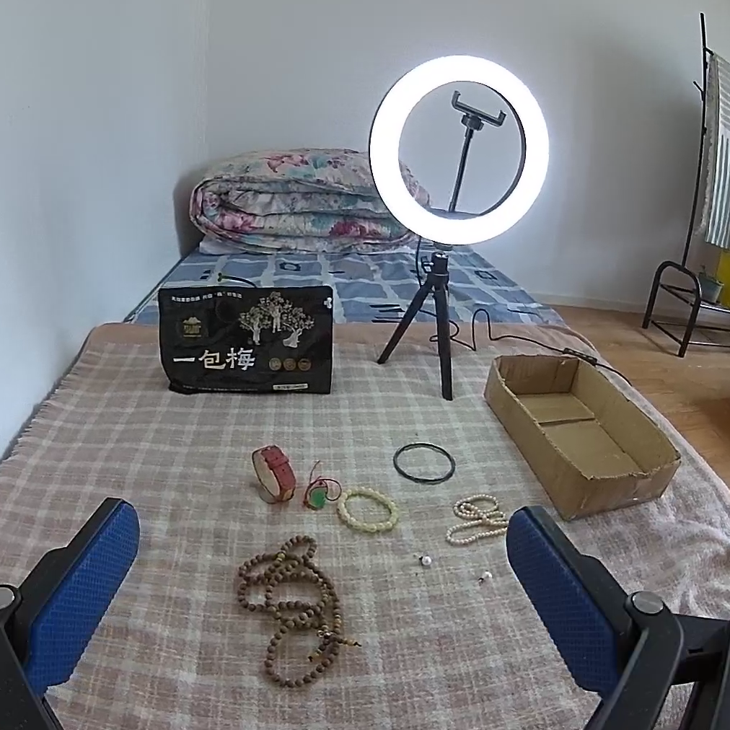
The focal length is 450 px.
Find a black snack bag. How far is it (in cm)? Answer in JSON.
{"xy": [222, 338], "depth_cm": 58.7}
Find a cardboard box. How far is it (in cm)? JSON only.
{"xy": [599, 456], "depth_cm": 48.1}
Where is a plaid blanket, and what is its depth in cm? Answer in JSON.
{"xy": [454, 710], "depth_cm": 24.5}
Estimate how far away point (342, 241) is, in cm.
136.5
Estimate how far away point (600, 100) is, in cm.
145.2
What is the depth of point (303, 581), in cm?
35.5
